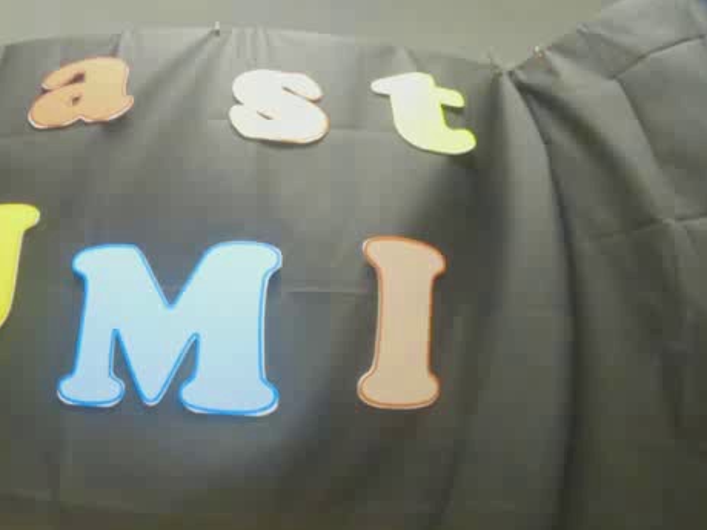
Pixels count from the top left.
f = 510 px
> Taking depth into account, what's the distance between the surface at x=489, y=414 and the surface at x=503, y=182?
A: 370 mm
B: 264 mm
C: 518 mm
C
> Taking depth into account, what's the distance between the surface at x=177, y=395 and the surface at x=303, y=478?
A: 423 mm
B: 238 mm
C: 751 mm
B
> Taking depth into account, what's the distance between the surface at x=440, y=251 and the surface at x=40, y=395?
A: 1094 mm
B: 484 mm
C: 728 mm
C
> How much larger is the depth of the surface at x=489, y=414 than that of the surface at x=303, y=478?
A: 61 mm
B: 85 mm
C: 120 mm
C
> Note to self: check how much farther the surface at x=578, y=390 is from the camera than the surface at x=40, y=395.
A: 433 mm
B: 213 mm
B
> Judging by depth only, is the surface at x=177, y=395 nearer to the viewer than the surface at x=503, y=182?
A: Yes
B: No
A
